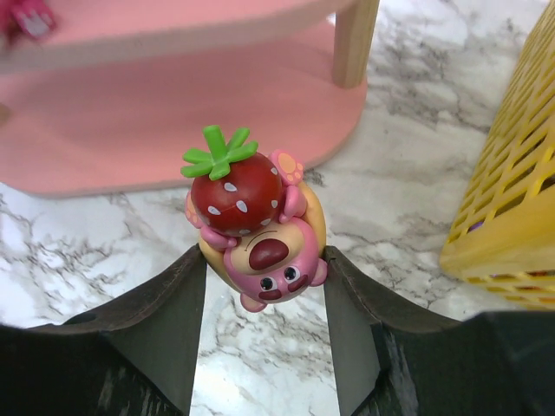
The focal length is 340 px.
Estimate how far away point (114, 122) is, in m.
0.33
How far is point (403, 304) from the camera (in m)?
0.08
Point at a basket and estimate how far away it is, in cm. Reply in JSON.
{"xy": [499, 246], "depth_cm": 16.6}
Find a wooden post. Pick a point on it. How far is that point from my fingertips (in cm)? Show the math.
Where the fingertips would meet: pixel (265, 254), depth ≈ 14.9 cm
Wooden post: pixel (355, 21), depth ≈ 24.8 cm
Forward = object depth - fingertip depth = 24.8 - 14.9 = 9.9 cm
Right of the fingertips ≈ 6.2 cm
Down from the fingertips ≈ -15.8 cm
Total distance = √(forward² + right² + down²) = √(9.9² + 6.2² + (-15.8)²) = 19.6 cm
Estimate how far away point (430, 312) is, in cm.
7.8
